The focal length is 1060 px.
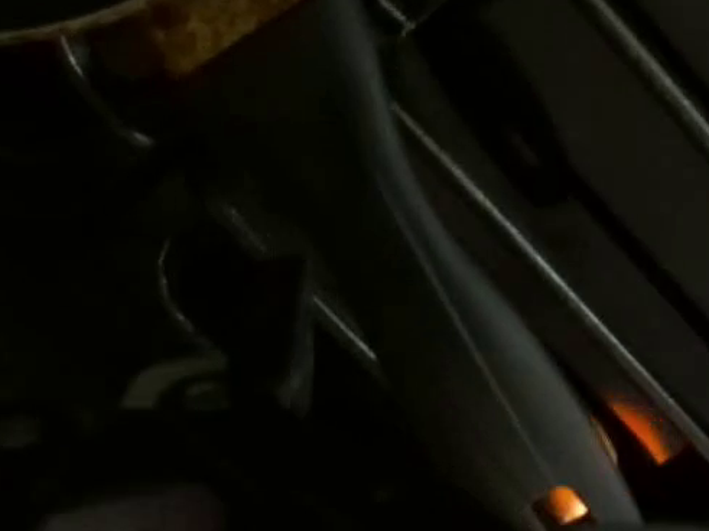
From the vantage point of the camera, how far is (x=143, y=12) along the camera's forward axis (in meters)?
0.20

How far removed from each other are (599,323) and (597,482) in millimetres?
69

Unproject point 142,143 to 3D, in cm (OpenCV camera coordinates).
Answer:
(-5.1, -3.0, 25.4)

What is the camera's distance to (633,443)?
0.976ft

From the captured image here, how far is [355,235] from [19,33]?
0.07m

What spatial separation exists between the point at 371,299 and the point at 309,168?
28mm

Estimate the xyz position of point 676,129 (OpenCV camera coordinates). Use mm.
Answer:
(82, -35, 266)

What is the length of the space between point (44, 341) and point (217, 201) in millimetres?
117

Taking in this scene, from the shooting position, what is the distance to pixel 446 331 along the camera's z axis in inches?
8.00

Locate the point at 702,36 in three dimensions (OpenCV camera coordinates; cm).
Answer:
(8.7, -5.7, 25.7)

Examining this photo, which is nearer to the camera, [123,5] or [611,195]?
[123,5]

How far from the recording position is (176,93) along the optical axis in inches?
8.17

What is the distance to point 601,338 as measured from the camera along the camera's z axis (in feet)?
0.90

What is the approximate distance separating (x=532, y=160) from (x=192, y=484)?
18.6 cm

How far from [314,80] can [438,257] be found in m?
0.04

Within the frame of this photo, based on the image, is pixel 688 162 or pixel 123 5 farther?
pixel 688 162

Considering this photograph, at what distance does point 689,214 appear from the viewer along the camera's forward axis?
27.8cm

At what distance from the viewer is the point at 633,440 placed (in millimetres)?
297

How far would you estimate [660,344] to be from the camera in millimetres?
299

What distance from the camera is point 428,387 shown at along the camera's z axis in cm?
20.7
